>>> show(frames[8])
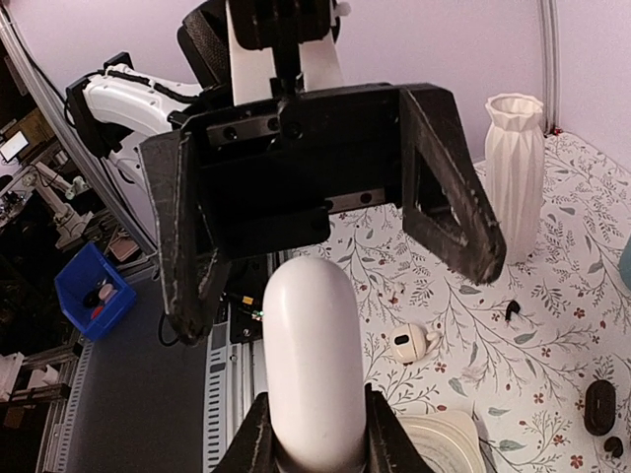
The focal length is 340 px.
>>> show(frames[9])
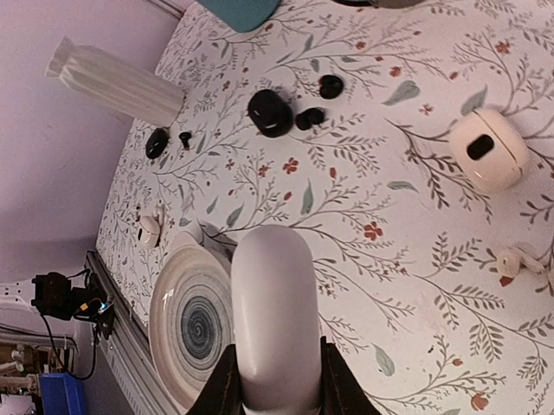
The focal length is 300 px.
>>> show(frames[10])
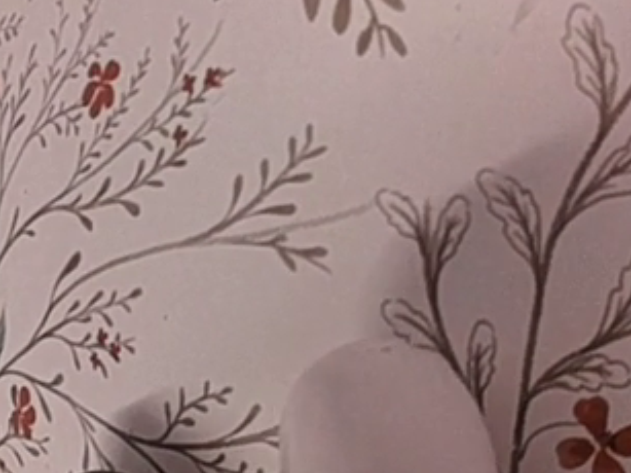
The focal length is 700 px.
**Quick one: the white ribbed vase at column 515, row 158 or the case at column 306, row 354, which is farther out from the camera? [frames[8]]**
white ribbed vase

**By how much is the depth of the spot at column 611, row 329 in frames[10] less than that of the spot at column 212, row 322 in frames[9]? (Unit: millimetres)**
198

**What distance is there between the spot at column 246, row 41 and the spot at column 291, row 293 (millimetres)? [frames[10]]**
46

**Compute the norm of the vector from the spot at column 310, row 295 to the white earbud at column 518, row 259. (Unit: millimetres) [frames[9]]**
140

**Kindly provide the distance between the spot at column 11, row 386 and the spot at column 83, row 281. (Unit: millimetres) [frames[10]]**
50

